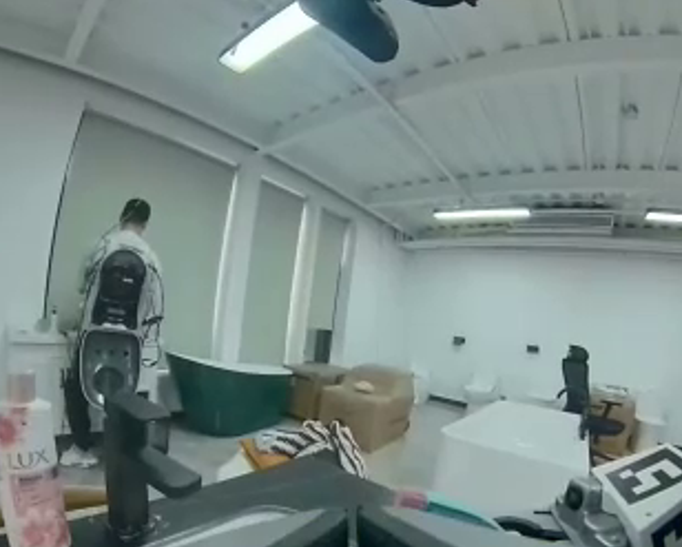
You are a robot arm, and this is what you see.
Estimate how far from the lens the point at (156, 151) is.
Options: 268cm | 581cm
268cm
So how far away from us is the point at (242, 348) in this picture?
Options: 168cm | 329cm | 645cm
329cm
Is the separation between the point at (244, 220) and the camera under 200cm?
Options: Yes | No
No
